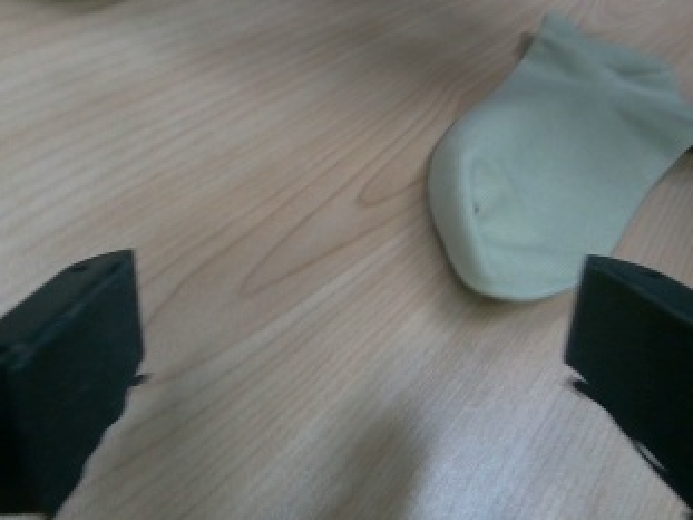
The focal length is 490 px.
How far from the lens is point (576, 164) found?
19.6cm

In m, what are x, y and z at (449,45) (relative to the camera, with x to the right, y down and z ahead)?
(0.046, -0.097, 0.222)

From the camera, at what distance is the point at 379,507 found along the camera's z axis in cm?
10.7

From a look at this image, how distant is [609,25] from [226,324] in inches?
11.13

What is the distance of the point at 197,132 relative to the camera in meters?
0.151

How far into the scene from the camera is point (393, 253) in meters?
0.147

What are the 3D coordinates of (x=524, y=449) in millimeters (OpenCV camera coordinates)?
(45, 48, 125)

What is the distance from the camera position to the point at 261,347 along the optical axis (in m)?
0.119

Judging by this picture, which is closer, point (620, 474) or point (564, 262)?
point (620, 474)

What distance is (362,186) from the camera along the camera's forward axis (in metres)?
0.159

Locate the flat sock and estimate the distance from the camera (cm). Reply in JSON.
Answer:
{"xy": [560, 201], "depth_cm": 18.1}

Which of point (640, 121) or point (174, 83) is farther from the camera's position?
point (640, 121)

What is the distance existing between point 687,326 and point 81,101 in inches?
6.29

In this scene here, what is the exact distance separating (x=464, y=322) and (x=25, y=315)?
0.111 metres

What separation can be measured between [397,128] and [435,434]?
109 mm

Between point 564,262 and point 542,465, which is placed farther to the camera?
point 564,262

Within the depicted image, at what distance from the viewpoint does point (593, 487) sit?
0.125 meters

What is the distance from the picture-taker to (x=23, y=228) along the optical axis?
11.7 cm
